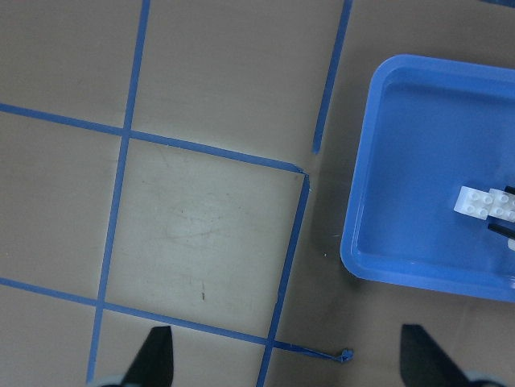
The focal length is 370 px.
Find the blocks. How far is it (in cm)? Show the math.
Location: (488, 205)
Endpoints: (483, 219), (486, 192)
Size in pixels = sqrt((486 - 483)^2 + (219 - 192)^2) = 27 px
Actual size ≈ 3.3 cm
Depth = focal length * actual size / size in pixels = 370 * 3.3 / 27 = 45.2 cm
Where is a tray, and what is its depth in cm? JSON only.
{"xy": [362, 257], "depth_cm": 47.4}
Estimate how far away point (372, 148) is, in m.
0.462
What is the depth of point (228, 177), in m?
0.480
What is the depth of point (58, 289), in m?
0.517
